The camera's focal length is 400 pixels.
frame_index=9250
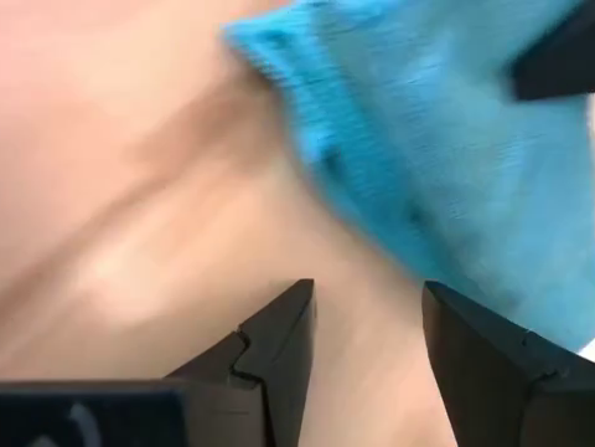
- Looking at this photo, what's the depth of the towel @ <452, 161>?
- around 10.6 centimeters
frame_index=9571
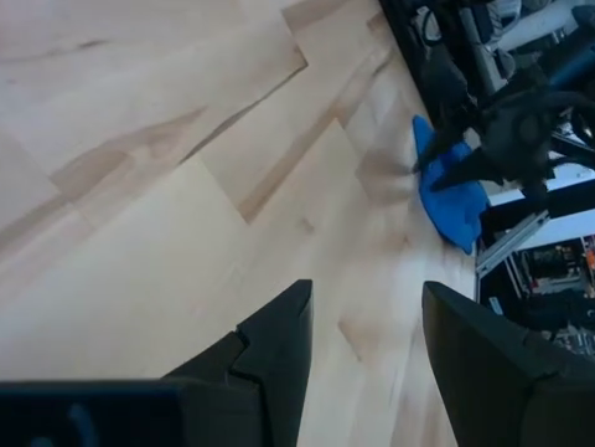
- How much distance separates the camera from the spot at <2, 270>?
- around 12.1 centimeters
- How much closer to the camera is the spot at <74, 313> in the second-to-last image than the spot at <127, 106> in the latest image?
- 8.8 centimeters
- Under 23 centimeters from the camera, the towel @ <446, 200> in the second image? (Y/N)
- N
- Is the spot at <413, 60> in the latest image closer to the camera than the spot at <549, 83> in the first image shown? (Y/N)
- N
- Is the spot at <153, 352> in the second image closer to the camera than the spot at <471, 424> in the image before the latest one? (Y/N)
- N
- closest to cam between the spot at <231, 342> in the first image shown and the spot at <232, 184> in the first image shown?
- the spot at <231, 342> in the first image shown
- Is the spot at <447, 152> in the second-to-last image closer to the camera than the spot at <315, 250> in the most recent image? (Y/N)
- Y
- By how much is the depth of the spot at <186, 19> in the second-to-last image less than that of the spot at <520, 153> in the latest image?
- 23.5 centimeters
